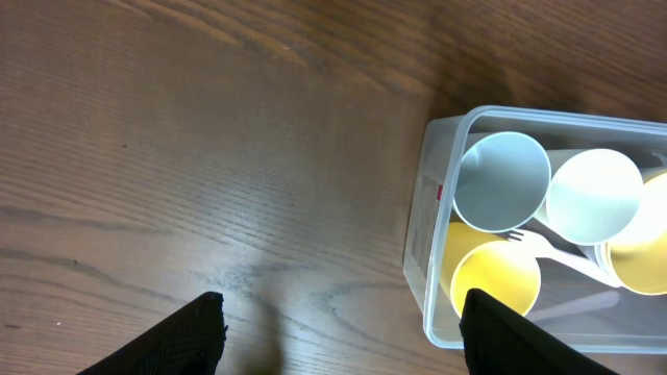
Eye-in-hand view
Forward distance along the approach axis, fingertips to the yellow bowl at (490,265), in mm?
Counting only the direction the gripper points, the yellow bowl at (490,265) is ahead of the jaw tips by 148 millimeters.
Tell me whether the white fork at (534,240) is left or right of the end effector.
Relative to the end effector, the white fork at (534,240) falls on the right.
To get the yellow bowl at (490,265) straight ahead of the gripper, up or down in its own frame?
For pointing at the yellow bowl at (490,265), the required vertical shift in the gripper frame is down.
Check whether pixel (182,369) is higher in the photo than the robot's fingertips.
No.
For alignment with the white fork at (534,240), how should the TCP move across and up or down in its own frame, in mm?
The alignment correction needed for the white fork at (534,240) in gripper coordinates is 212 millimeters to the right and 137 millimeters down.
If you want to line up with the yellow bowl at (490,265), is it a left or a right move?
The yellow bowl at (490,265) is positioned to the gripper's right.
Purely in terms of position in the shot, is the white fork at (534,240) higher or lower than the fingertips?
The white fork at (534,240) is higher in the shot.
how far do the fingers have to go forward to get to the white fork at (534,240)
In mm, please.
The axial distance from the jaws to the white fork at (534,240) is 229 millimeters.
